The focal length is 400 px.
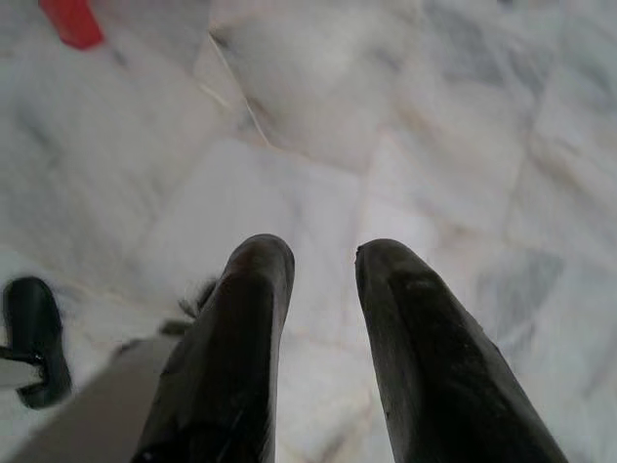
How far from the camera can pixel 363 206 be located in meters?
0.681

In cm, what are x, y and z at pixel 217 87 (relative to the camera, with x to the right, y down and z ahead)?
(-15.0, -23.7, 64.5)

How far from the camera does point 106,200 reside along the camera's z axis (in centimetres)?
62.2

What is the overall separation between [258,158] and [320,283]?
9.20 inches

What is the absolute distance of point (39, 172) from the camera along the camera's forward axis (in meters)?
0.609

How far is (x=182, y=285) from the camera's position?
25.15 inches

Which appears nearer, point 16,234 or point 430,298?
point 430,298

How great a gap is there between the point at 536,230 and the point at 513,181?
0.342 ft

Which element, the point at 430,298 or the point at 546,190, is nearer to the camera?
the point at 430,298

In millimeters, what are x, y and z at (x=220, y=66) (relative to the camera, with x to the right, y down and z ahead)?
(-146, -271, 646)

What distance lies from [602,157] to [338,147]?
552mm

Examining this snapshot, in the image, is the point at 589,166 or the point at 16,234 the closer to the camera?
the point at 16,234

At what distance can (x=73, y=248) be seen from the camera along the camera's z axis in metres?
0.615

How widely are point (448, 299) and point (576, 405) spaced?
0.944 m

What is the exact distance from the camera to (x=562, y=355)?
30.34 inches

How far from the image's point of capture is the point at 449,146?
0.707 metres

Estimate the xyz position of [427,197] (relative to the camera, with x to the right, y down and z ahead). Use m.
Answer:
(0.209, -0.060, 0.698)

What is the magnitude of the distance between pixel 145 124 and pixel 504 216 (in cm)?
64.6

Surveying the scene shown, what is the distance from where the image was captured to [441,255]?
2.304ft

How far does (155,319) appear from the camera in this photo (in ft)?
2.077

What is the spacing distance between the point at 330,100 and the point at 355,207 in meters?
0.188

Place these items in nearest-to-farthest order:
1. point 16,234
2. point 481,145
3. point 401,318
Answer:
point 401,318 → point 16,234 → point 481,145

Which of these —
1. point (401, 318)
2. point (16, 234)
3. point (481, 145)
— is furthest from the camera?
point (481, 145)
